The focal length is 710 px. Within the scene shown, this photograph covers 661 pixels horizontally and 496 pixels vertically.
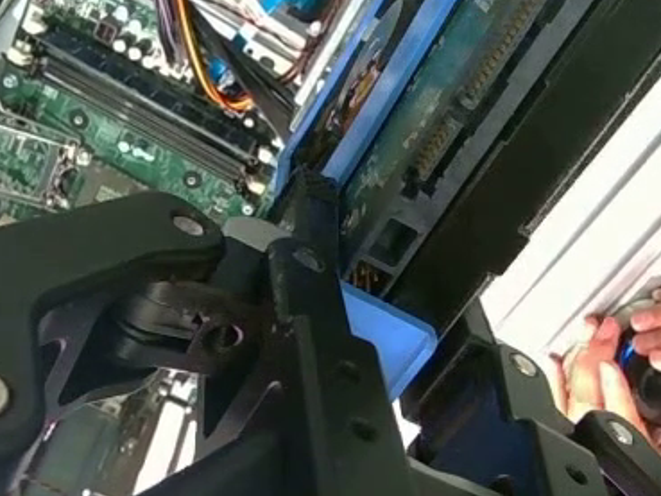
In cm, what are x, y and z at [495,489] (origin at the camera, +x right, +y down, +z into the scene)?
(2.4, 3.5, 10.0)

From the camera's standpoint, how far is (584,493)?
8.8cm

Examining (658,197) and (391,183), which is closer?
(391,183)

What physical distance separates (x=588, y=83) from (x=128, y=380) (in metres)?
0.082

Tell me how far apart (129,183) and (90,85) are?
2.54 inches

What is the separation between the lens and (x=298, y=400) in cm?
8.2

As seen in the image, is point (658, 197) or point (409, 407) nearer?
point (409, 407)

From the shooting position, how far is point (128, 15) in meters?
0.392

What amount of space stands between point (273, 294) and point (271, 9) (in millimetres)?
272

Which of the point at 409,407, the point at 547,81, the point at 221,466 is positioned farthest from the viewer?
the point at 409,407

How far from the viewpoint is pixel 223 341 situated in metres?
0.107

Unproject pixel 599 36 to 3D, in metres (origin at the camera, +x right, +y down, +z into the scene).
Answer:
(0.039, -0.031, 0.105)

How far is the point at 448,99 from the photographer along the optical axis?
0.390 ft

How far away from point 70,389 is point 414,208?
62 millimetres

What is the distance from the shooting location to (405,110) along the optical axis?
13.7 cm

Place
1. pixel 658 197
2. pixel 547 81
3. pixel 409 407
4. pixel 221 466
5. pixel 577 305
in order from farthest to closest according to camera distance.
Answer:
pixel 577 305
pixel 658 197
pixel 409 407
pixel 547 81
pixel 221 466

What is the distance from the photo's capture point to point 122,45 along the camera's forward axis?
0.395 metres

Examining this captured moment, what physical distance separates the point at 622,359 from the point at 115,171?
35.3cm

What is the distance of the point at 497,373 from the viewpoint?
119 millimetres

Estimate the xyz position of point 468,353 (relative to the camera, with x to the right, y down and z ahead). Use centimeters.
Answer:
(2.5, 1.9, 13.0)

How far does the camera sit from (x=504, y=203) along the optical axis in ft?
0.388

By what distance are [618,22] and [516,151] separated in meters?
0.023

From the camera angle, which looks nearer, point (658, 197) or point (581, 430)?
point (581, 430)
